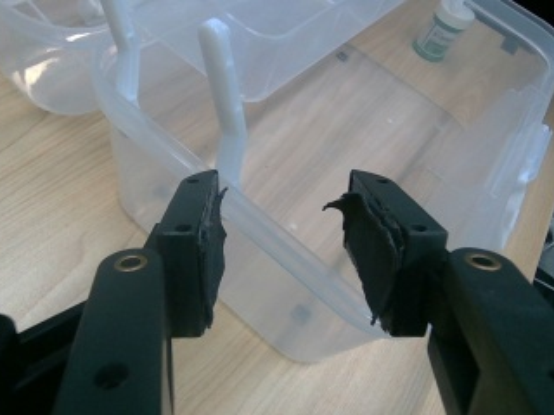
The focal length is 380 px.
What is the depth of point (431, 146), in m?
0.347
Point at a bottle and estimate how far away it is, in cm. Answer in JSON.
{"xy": [452, 19], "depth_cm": 37.5}
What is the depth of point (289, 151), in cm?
30.0
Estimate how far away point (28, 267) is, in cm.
20.8
